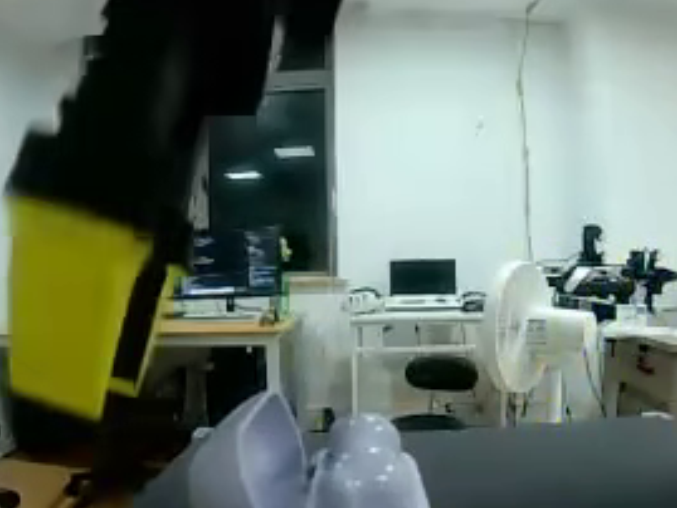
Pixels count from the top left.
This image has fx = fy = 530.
How far into the scene is the spot at pixel (21,101), counting from the camera?
2.70 m
Farther one, the spot at pixel (152,59) or the spot at pixel (464,109)?
the spot at pixel (464,109)
Between the spot at pixel (471,381) and the spot at pixel (1,235), which is further from where the shot was taken?
the spot at pixel (1,235)
